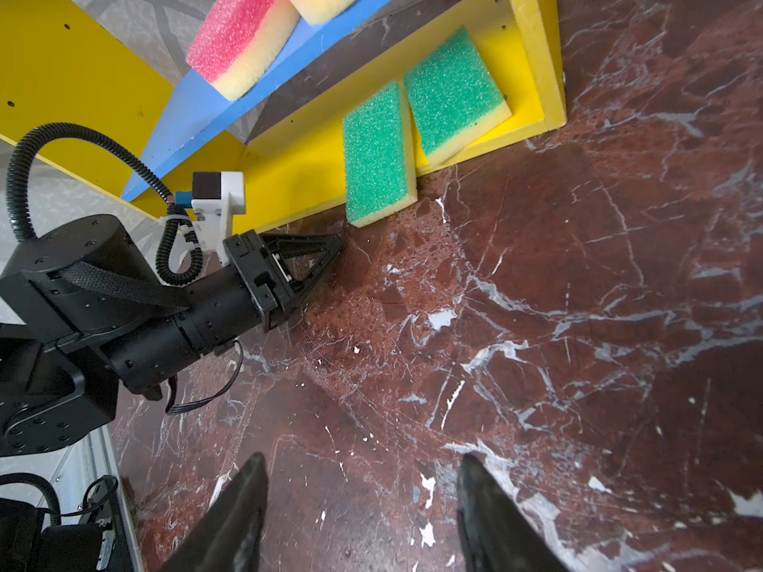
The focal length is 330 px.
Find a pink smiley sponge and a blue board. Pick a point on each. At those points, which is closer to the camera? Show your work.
Pink smiley sponge: pixel (252, 19), depth ≈ 22.8 cm
Blue board: pixel (193, 122), depth ≈ 34.4 cm
Compare the depths: 22.8 < 34.4
Answer: pink smiley sponge
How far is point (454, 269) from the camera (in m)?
0.254
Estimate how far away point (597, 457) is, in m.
0.163
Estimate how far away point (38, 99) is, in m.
0.399
